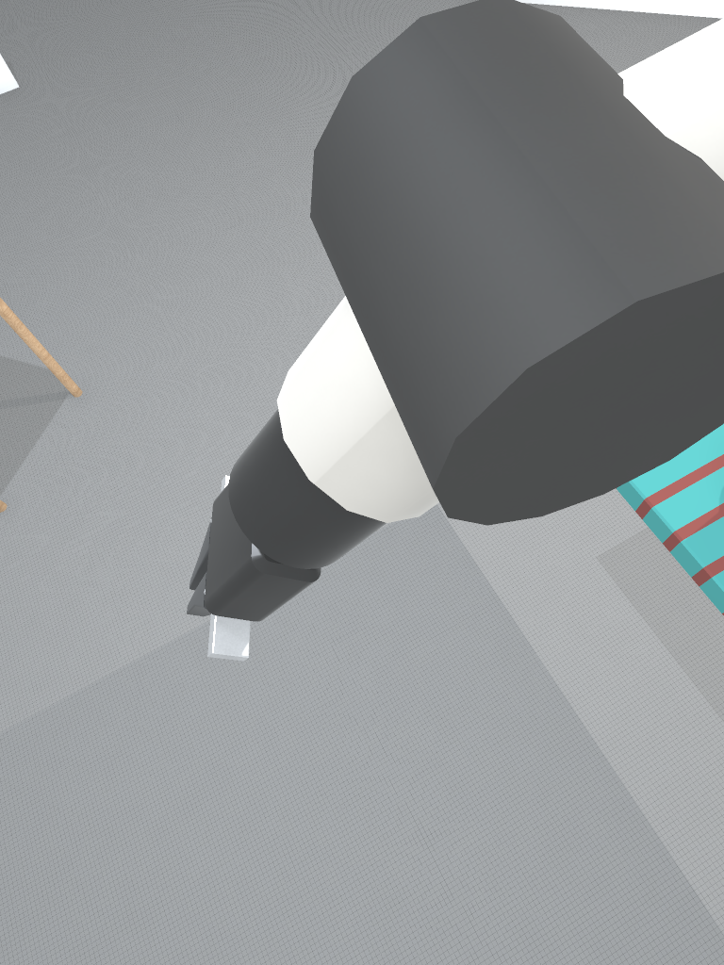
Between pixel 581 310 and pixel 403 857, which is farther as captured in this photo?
pixel 403 857

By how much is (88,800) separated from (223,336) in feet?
4.022

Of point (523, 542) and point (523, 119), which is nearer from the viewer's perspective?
point (523, 119)

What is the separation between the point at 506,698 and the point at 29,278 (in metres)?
1.930

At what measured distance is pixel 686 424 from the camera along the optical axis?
0.139 meters

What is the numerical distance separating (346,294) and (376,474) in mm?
47

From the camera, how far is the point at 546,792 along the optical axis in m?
1.175

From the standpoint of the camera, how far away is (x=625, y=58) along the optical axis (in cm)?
219.7

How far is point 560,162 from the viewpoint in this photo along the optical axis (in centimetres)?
10.5

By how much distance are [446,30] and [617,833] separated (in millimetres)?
1341

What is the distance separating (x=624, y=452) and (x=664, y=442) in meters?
0.011

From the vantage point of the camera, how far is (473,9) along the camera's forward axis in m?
0.130

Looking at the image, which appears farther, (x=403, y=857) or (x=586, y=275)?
(x=403, y=857)

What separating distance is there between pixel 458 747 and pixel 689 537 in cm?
86.4

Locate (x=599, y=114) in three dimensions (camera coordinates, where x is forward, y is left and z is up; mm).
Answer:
(110, -44, 68)

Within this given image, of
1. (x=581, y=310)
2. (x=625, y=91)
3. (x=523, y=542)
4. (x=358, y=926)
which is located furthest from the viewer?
(x=523, y=542)

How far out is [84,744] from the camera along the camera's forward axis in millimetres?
1299

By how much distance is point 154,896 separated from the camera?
1159 millimetres

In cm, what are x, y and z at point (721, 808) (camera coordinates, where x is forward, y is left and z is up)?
(113.5, -67.9, -61.5)

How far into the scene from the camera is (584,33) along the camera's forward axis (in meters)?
2.292

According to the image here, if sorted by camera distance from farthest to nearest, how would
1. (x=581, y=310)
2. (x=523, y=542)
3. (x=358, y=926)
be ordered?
(x=523, y=542) → (x=358, y=926) → (x=581, y=310)

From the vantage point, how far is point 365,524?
191 millimetres

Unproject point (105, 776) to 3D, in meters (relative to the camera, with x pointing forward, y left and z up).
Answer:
(1.265, 0.541, -0.620)
